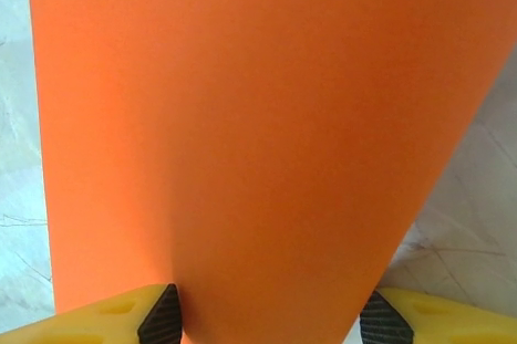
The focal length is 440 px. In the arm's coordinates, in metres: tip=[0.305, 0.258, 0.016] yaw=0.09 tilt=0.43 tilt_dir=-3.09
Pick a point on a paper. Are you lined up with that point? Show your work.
Paper: pixel (273, 96)
Going straight down, the gripper lands at: (275, 305)
Offset right in the picture ~ 0.000 m
Offset up in the picture ~ 0.047 m
Picture right, in the arm's axes = (cos(yaw), sin(yaw)) = (cos(0.09), sin(0.09)) = (0.996, 0.090)
Picture up, in the arm's axes = (-sin(yaw), cos(yaw)) = (-0.090, 0.996)
Move = offset right * picture right + offset up * picture up = 0.000 * (0.996, 0.090) + 0.047 * (-0.090, 0.996) = (-0.004, 0.047) m
Target = tip + move = (0.305, 0.258) + (-0.004, 0.047) = (0.301, 0.305) m
Distance to move = sqrt((-0.004)**2 + 0.047**2) = 0.047 m
Lined up (within 0.02 m)? 0.047 >= 0.02, so no
